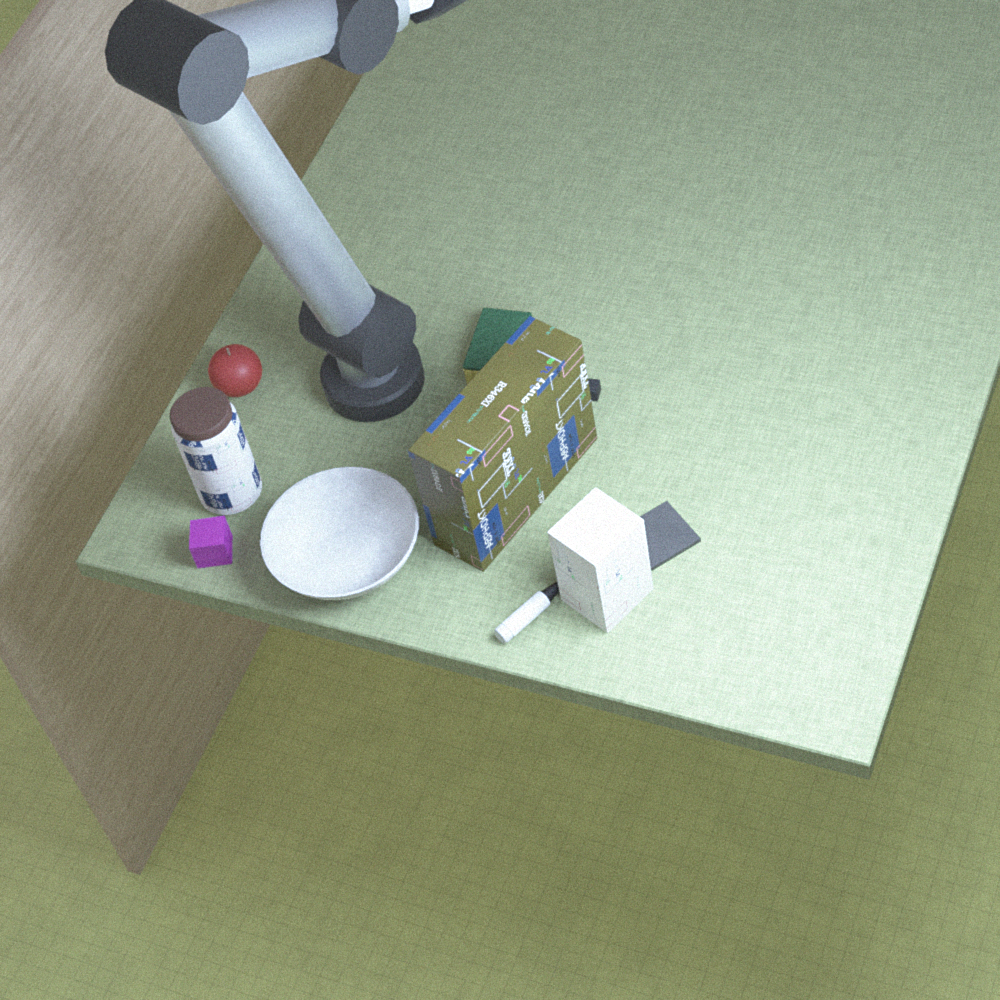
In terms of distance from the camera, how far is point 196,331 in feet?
9.407

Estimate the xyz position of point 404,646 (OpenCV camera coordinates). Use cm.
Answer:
(-10.0, 15.3, 222.4)

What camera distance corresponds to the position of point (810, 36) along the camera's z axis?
8.847 feet

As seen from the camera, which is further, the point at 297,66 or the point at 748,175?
the point at 297,66

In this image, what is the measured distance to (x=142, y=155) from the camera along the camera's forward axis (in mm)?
2638

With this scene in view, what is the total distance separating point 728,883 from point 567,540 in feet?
3.181

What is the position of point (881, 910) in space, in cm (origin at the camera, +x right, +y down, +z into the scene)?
(51.4, 55.3, 287.0)

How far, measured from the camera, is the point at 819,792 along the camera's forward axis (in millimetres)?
2989

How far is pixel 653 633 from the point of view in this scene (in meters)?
2.189

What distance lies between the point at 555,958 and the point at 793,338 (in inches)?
38.47

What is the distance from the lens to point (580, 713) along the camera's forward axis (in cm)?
312.1

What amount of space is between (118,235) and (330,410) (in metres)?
0.405

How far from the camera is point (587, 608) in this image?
7.188ft

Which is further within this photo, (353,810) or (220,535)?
(353,810)

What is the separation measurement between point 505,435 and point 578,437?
0.159 meters

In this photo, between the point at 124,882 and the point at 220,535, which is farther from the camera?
the point at 124,882

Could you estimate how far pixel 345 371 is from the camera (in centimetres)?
238.7
